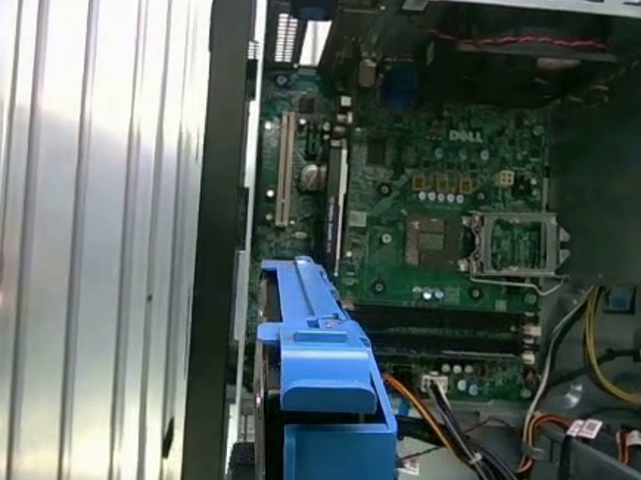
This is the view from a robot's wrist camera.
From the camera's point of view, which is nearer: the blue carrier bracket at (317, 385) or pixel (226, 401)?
blue carrier bracket at (317, 385)
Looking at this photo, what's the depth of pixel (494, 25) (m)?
0.322
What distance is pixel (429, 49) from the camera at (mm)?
354
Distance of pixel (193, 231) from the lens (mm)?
458
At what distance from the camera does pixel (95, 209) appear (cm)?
44.9
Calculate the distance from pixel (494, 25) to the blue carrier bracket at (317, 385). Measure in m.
0.277
